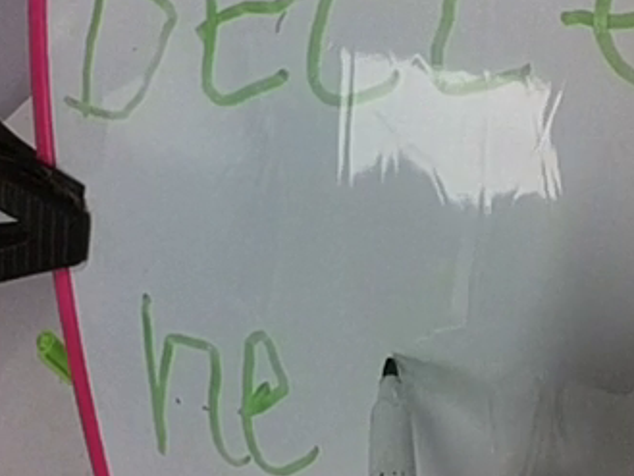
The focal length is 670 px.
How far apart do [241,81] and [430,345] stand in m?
0.07

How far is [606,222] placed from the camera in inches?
4.53

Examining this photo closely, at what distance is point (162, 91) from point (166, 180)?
0.02m

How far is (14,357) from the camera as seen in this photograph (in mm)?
379

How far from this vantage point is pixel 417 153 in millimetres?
127

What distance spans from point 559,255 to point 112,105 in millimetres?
107

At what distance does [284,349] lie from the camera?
151 millimetres

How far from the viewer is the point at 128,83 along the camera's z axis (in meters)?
0.15

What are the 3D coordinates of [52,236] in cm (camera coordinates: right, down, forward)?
(-6.7, -0.1, 16.1)

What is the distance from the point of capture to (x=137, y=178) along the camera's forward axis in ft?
0.51

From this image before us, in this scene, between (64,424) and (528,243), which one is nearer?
(528,243)

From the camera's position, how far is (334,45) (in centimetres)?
12.9

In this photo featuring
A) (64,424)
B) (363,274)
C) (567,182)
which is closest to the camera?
(567,182)

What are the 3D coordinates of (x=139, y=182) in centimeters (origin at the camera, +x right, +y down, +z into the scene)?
(-4.3, -1.3, 15.6)

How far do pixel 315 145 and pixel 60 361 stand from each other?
0.23m

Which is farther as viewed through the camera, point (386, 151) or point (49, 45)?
point (49, 45)

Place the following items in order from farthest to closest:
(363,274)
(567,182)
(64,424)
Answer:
(64,424) > (363,274) > (567,182)

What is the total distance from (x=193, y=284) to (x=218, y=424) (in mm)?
38

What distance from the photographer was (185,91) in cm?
14.5

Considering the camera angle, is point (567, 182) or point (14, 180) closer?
point (567, 182)

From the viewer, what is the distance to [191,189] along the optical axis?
0.494 feet

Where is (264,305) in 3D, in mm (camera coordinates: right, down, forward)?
(-12, 15, 150)

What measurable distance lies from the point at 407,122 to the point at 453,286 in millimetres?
34
